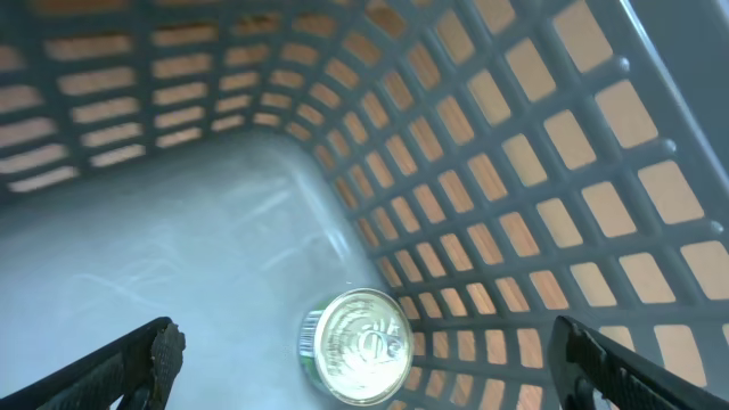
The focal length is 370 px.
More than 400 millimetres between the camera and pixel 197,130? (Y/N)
N
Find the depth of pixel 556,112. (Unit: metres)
Estimated at 0.156 metres.
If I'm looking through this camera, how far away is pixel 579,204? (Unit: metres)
The camera is 0.167 metres from pixel 579,204.
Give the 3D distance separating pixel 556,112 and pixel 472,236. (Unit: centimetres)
They're about 8.5 centimetres apart.
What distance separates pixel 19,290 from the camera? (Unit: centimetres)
It's 19.7 centimetres away.
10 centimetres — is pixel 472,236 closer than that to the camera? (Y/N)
N
